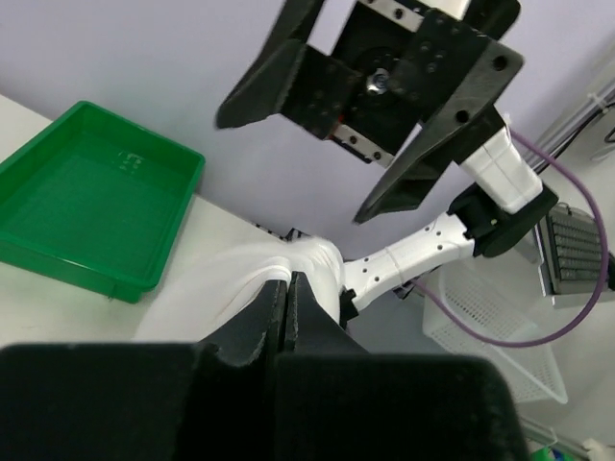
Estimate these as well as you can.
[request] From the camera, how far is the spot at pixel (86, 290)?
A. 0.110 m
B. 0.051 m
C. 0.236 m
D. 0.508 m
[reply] D
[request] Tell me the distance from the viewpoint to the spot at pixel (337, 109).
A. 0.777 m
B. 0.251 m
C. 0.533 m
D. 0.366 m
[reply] B
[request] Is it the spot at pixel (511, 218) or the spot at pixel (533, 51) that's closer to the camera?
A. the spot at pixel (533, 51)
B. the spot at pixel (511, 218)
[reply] B
